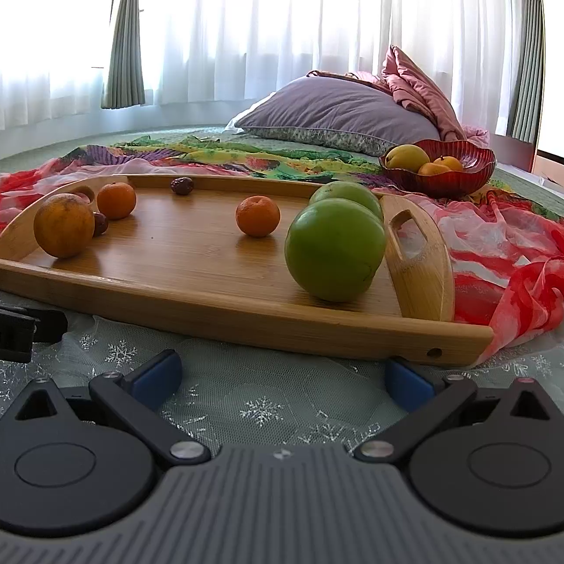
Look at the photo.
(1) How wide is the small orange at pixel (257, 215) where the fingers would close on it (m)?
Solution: 0.034 meters.
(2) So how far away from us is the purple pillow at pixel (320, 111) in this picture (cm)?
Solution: 90.0 centimeters.
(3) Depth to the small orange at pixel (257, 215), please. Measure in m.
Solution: 0.251 meters.
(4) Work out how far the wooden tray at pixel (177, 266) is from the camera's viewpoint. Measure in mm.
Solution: 215 millimeters.
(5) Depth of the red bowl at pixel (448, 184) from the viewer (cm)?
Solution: 44.6 centimeters.
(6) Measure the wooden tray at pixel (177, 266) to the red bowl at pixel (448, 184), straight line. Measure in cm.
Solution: 42.5 centimeters.
